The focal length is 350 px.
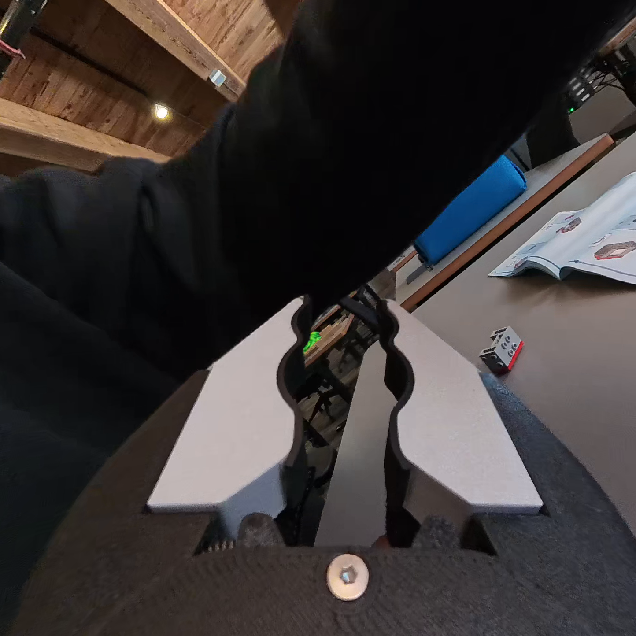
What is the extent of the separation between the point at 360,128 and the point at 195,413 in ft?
0.434

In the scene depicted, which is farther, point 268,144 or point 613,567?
point 268,144

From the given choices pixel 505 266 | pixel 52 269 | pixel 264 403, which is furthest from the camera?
pixel 505 266

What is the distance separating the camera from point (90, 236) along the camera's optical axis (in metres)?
0.262

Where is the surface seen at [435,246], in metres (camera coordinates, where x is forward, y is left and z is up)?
(1.256, -0.428, 0.256)

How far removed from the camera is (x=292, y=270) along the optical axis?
0.727 feet

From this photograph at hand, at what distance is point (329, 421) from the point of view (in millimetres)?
3444

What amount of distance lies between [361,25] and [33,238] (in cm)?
24.8

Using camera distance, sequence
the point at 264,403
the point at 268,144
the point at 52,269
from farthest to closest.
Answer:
the point at 52,269 > the point at 268,144 > the point at 264,403

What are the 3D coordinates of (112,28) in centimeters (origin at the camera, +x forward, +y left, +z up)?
(287.5, 149.1, 212.8)

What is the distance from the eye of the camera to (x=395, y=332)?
0.363ft

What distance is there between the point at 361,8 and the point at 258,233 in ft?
0.399

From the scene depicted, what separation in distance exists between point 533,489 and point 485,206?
1300mm

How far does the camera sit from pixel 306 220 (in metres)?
0.198

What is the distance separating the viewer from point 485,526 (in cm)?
5.7

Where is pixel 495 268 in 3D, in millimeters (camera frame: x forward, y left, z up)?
(507, -265, 72)

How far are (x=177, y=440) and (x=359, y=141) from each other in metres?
0.139

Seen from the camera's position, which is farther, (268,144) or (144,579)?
(268,144)

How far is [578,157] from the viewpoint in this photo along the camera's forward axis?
0.955 m

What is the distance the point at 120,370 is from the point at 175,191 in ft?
0.436

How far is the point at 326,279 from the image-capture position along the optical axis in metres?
0.217

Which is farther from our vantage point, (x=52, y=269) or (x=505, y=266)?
(x=505, y=266)

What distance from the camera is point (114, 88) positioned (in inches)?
128.85
